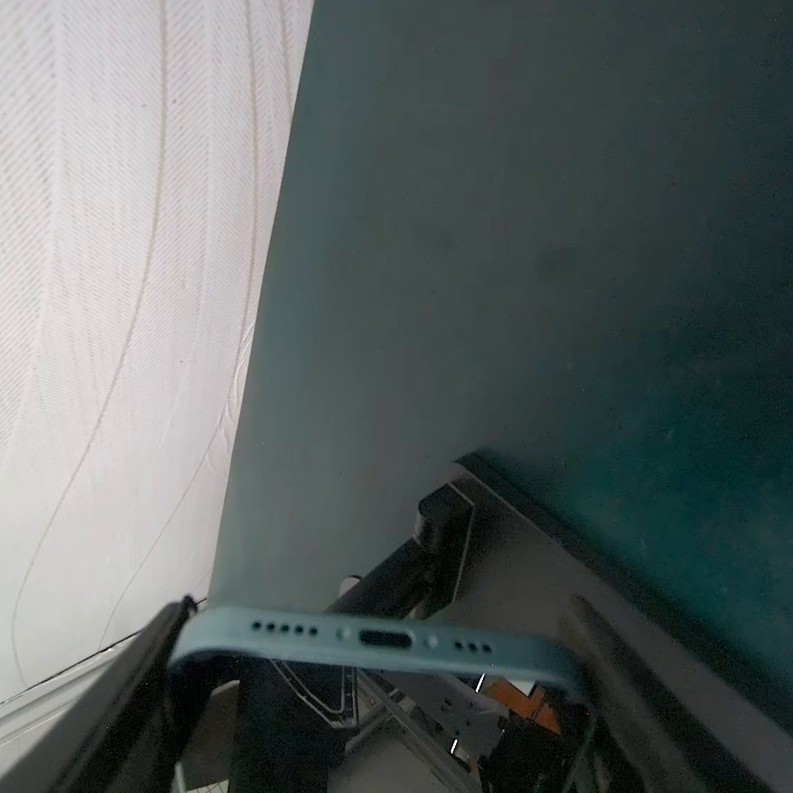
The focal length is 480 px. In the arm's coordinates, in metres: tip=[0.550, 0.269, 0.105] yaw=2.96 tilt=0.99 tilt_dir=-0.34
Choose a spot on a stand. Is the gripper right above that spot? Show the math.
Stand: at (591, 583)
Where the gripper would land: (606, 483)
Offset right in the picture ~ 0.006 m, ignoring height (the point only appears left of the landing spot because of the viewpoint)
Offset up in the picture ~ -0.025 m
Picture right, in the arm's axes = (cos(yaw), sin(yaw)) = (cos(2.96), sin(2.96)) = (-0.984, 0.181)
Picture up, in the arm's axes = (-sin(yaw), cos(yaw)) = (-0.181, -0.984)
Move = offset right * picture right + offset up * picture up = 0.006 * (-0.984, 0.181) + (-0.025) * (-0.181, -0.984) = (-0.001, 0.026) m
Goal = tip + move = (0.550, 0.269) + (-0.001, 0.026) = (0.549, 0.295) m
Length of the move = sqrt((-0.001)**2 + 0.026**2) = 0.026 m
Lined up (within 0.02 m)? 0.026 >= 0.02, so no
